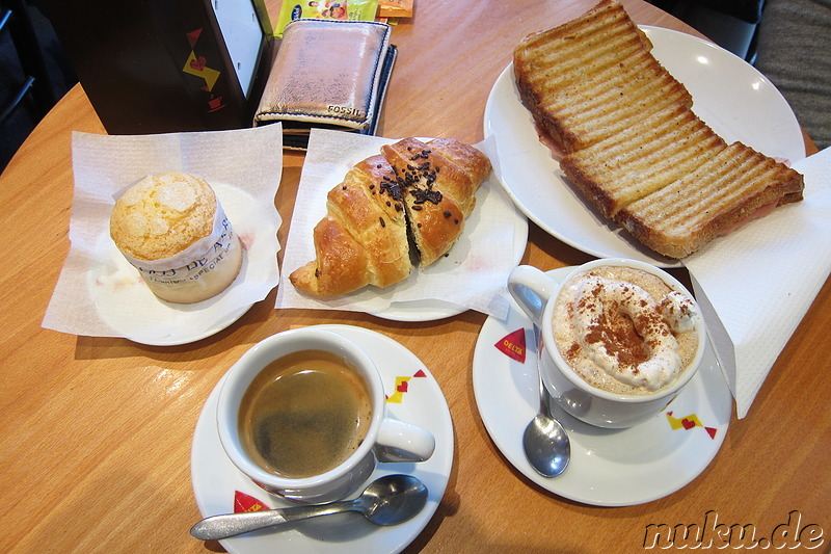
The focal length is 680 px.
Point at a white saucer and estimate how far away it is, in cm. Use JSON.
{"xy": [591, 446], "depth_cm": 37.1}
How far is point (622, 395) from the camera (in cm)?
32.6
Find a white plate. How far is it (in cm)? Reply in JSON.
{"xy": [712, 101], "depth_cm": 54.3}
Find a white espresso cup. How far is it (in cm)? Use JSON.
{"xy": [356, 463], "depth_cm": 30.9}
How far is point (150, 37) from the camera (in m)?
0.446
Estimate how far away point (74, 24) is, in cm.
43.3
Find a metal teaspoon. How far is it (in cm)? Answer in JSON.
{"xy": [369, 502], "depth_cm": 34.3}
